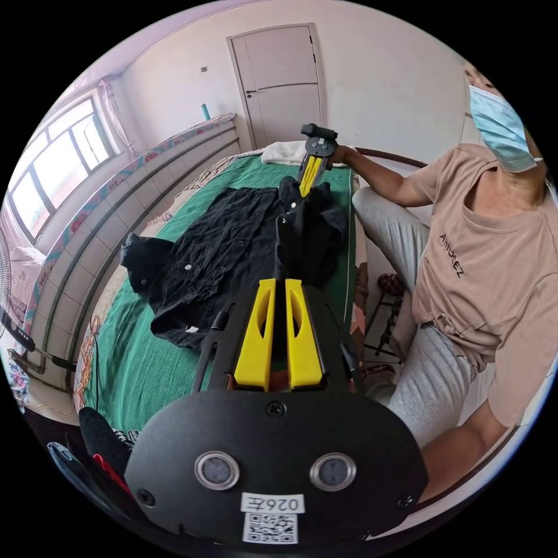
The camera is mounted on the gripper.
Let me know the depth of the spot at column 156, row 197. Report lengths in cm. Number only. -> 120.8
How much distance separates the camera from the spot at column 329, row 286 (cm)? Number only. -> 41.2
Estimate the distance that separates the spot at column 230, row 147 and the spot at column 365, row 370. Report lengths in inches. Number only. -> 129.3
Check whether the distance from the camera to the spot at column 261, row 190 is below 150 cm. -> yes
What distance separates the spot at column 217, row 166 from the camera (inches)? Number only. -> 43.1
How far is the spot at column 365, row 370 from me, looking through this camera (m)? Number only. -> 0.620
